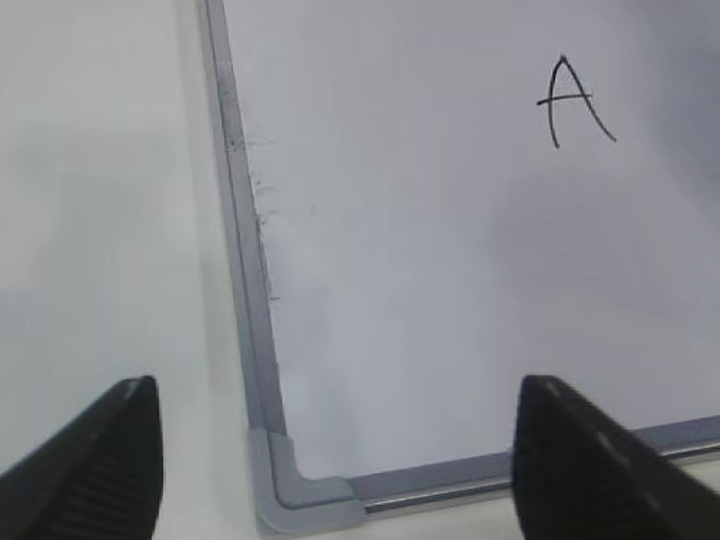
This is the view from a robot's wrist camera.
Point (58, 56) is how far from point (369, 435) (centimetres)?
Around 30 cm
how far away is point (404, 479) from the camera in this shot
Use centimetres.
Around 32 cm
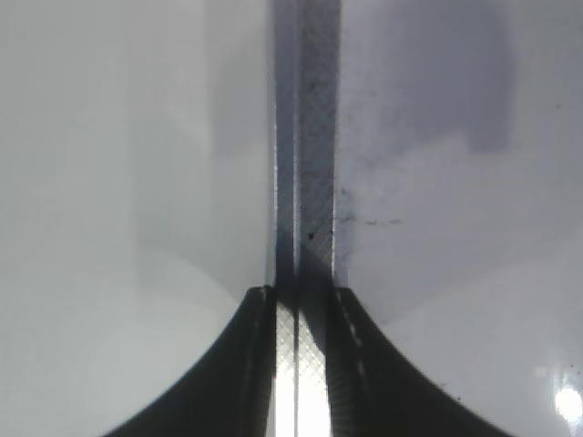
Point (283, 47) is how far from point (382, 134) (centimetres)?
Around 3 cm
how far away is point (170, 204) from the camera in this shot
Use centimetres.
Around 12 cm
